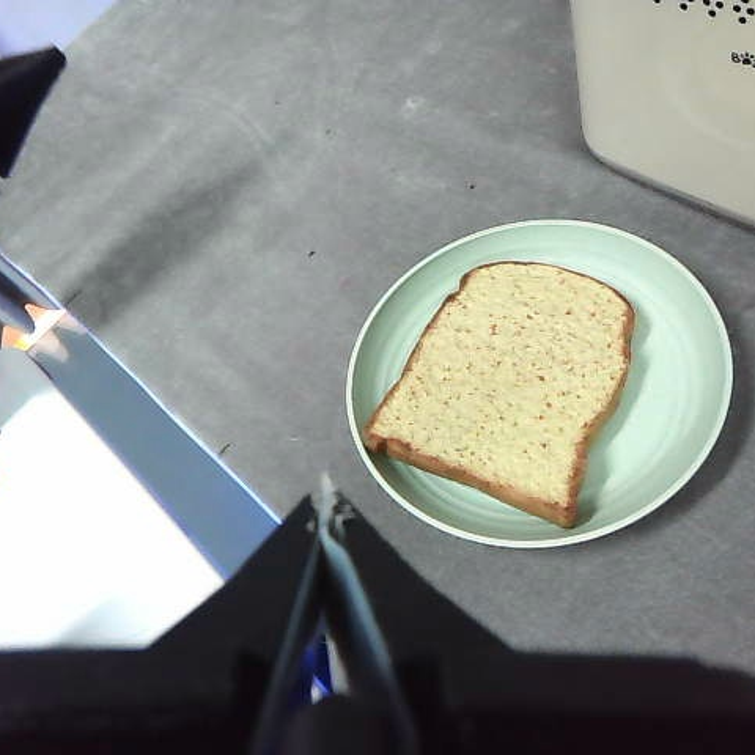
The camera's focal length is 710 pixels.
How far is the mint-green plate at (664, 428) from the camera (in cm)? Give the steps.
True size ~ 19.6 cm
Opposite edges: (348, 383), (730, 383)
Apparent size = 730 - 348 = 382 px
Depth = focal length * true size / apparent size = 710 * 19.6 / 382 = 36.4 cm
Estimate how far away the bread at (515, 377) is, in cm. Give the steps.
True size ~ 11.0 cm
Opposite edges: (420, 340), (609, 414)
Apparent size = sqrt((609 - 420)**2 + (414 - 340)**2) = 203 px
Depth = focal length * true size / apparent size = 710 * 11.0 / 203 = 38.5 cm
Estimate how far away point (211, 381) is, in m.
0.481
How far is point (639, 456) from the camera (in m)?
0.356
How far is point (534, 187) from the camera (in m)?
0.464
